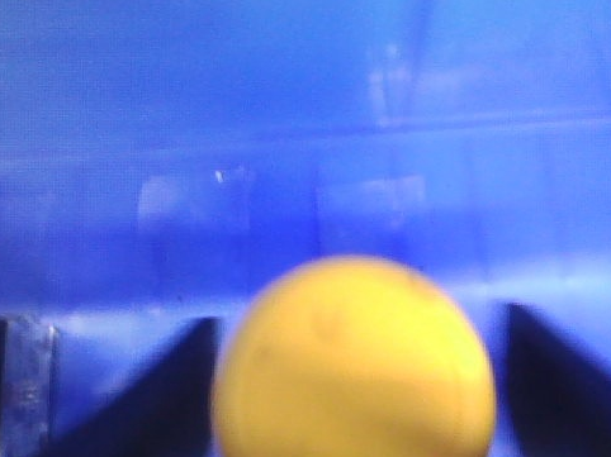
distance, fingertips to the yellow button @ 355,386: 2.9 centimetres
